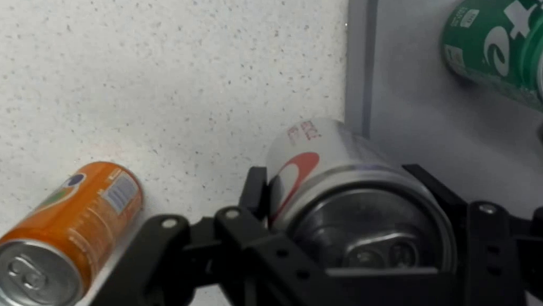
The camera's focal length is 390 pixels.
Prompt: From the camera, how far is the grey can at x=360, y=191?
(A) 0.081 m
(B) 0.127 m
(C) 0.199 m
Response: B

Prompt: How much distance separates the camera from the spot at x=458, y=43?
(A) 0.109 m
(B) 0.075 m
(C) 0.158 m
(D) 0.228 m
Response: D

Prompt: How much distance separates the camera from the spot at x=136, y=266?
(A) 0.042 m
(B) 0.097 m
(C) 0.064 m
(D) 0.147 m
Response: B

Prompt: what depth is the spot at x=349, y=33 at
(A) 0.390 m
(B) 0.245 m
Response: B

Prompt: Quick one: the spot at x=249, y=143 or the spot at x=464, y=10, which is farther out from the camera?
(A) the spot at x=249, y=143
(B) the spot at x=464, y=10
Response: A

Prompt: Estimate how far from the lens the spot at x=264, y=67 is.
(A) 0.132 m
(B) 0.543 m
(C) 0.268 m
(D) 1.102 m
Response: C

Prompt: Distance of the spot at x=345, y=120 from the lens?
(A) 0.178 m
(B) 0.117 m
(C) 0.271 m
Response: C

